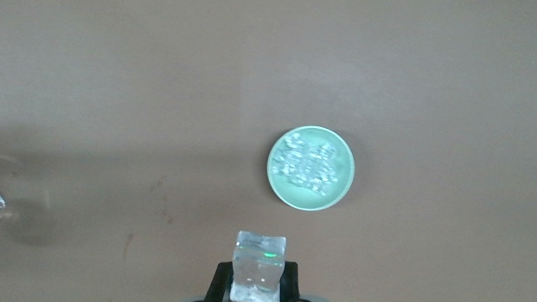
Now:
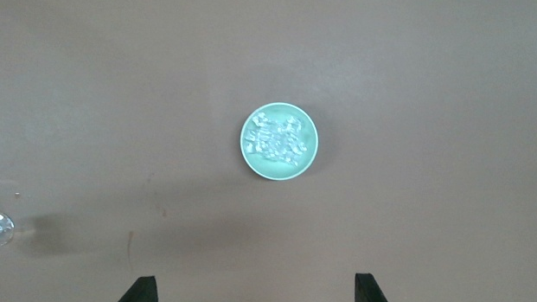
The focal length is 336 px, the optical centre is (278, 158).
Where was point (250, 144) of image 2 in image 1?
[277, 164]
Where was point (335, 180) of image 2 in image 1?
[361, 217]
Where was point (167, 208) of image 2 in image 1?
[174, 216]
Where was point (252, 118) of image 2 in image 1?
[285, 138]
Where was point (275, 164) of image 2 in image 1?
[300, 191]
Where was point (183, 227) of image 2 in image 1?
[188, 238]
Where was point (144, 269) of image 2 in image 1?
[139, 276]
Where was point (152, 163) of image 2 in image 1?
[166, 165]
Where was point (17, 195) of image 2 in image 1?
[15, 173]
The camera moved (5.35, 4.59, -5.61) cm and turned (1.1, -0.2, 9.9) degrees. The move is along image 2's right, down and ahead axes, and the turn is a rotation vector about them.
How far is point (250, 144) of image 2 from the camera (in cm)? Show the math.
Same point in image 1: (277, 164)
Lens distortion: small
Corrected for the turn = (277, 164) rotated by (-1.1, 0.2, -9.9) degrees = (280, 170)
Parallax in x = 280 - 250 = 30 px
Pixels from centre = 280 - 278 = 2 px
Depth = (focal length * move right - pixels from centre * move ahead) / parallax = (336 * 5.35 - 2 * (-5.61)) / 30 = (1797.6 - (-11.22)) / 30 = 1808.82 / 30 = 60.3 cm
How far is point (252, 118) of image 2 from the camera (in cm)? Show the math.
Same point in image 1: (285, 138)
Lens distortion: small
Corrected for the turn = (285, 138) rotated by (-1.1, 0.2, -9.9) degrees = (283, 143)
Parallax in x = 283 - 252 = 31 px
Pixels from centre = 283 - 278 = 5 px
Depth = (focal length * move right - pixels from centre * move ahead) / parallax = (336 * 5.35 - 5 * (-5.61)) / 31 = (1797.6 - (-28.05)) / 31 = 1825.65 / 31 = 58.9 cm
